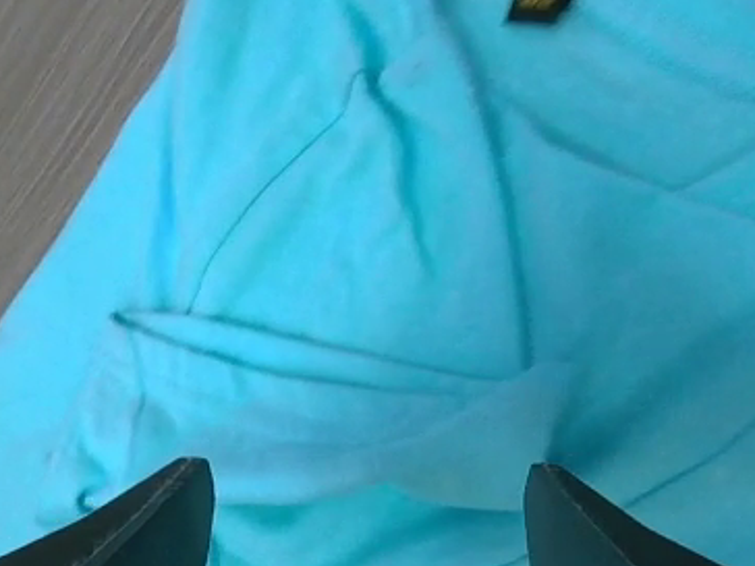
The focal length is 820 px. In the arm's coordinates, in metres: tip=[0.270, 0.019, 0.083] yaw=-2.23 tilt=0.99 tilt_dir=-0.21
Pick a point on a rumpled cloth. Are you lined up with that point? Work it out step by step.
Rumpled cloth: pixel (544, 204)
Going straight down, the gripper lands at: (523, 454)
Gap right in the image ~ 0.005 m
Gap up in the image ~ 0.063 m
Image right, in the arm's axes = (cos(yaw), sin(yaw)) = (cos(-2.23), sin(-2.23)) = (-0.612, -0.790)
Image up, in the arm's axes = (-sin(yaw), cos(yaw)) = (0.790, -0.612)
Move = gap right * image right + gap up * image up = 0.005 * (-0.612, -0.790) + 0.063 * (0.790, -0.612) = (0.047, -0.043) m
Goal = tip + move = (0.270, 0.019) + (0.047, -0.043) = (0.317, -0.024) m
Distance to move = sqrt(0.047**2 + (-0.043)**2) = 0.064 m
Lined up (within 0.02 m)? 0.064 >= 0.02, so no
